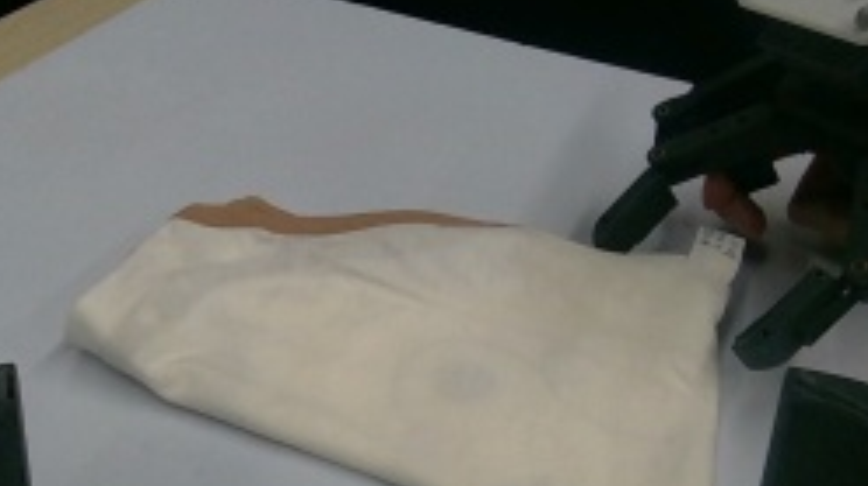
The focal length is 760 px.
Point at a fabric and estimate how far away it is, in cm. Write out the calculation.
Pixel: (477, 358)
Edge pixels: (67, 332), (714, 405)
Size in pixels = √((714 − 67)² + (405 − 332)²) = 651 px
True size ≈ 23.7 cm
Depth = focal length × true size ÷ size in pixels = 760 × 23.7 ÷ 651 = 27.7 cm
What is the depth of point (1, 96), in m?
0.423
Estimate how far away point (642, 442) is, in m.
0.267
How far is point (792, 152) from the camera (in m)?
0.306
